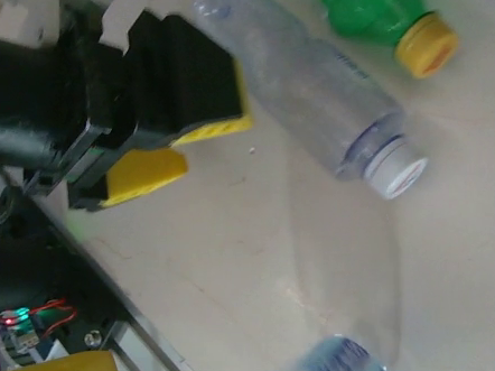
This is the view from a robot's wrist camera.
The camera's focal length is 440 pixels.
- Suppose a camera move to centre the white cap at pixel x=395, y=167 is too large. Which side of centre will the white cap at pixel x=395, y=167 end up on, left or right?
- Left
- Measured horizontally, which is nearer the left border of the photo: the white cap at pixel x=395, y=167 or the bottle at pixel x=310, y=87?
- The bottle
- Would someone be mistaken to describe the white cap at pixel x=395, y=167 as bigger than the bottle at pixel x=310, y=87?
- Yes
